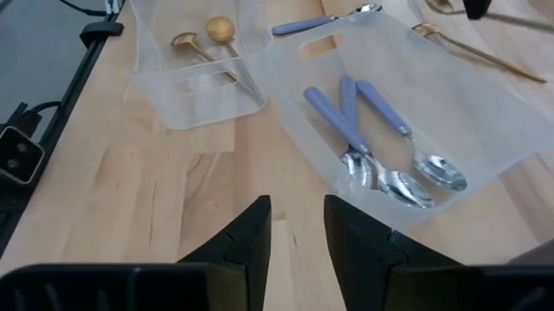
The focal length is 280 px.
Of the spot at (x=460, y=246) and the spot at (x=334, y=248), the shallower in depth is the spot at (x=334, y=248).
